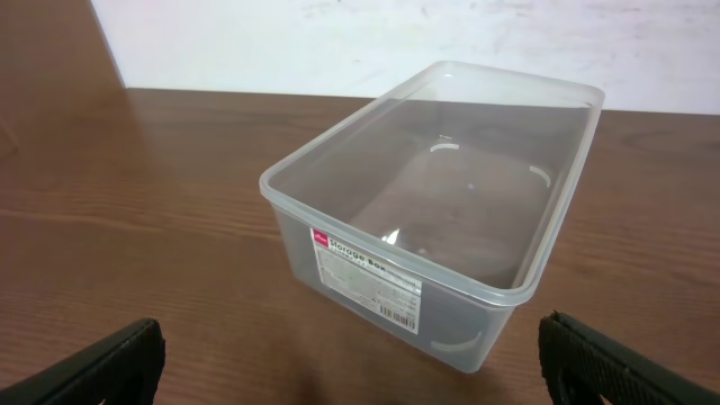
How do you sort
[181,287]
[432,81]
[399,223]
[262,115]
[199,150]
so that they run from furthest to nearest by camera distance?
[262,115], [199,150], [432,81], [399,223], [181,287]

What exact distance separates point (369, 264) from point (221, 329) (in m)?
0.139

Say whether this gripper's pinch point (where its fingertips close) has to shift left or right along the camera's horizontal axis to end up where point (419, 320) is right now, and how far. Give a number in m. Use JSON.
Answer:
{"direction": "right", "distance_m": 0.036}

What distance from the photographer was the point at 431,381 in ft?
0.790

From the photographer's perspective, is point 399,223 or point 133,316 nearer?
point 133,316

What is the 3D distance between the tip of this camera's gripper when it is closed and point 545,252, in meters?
0.140

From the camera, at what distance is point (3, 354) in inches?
10.30

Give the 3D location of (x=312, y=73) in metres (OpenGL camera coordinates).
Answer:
(-0.085, 0.214, -0.603)

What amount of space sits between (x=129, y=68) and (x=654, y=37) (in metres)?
0.830

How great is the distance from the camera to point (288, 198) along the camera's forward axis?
0.234 m

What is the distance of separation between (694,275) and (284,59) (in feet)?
1.907

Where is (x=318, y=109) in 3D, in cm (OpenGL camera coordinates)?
(-7.1, 14.8, -57.8)

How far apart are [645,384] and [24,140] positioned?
69.0 centimetres

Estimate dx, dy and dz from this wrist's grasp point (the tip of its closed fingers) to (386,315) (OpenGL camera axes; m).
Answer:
(0.017, -0.043, -0.155)

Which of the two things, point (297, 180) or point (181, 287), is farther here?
point (181, 287)

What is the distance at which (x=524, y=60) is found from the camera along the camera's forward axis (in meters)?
0.539

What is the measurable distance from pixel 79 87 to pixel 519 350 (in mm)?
710

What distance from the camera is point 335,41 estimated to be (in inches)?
22.22

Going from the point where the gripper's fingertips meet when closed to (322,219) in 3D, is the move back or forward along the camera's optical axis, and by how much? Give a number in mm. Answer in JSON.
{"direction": "forward", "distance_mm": 123}

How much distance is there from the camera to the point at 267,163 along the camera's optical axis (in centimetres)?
45.6

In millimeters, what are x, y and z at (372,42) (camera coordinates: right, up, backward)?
(14, 246, -556)

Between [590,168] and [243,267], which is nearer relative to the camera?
[243,267]

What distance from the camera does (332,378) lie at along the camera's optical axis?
244mm

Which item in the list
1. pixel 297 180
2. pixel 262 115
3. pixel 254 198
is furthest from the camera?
pixel 262 115

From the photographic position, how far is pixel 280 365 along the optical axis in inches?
9.91

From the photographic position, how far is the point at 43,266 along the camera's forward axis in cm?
32.8

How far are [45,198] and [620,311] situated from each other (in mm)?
578
